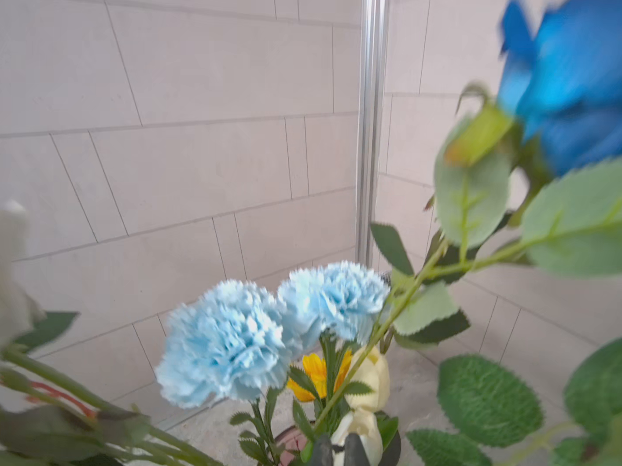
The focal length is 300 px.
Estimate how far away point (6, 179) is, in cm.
34.3
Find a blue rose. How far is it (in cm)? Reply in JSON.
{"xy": [603, 81], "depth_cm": 8.0}
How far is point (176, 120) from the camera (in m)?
0.415
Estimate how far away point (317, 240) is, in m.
0.630
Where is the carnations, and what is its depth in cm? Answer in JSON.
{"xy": [225, 347], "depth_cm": 13.7}
